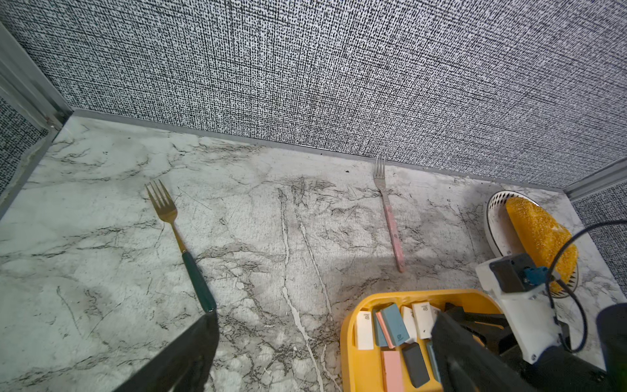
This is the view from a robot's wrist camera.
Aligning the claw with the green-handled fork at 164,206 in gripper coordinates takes 222 millimetres to the left and 61 millimetres down.
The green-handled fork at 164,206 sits 312 millimetres from the gripper's fingertips.
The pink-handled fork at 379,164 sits 389 millimetres from the gripper's fingertips.
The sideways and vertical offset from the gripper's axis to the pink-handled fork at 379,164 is 122 millimetres to the right and 54 millimetres down.
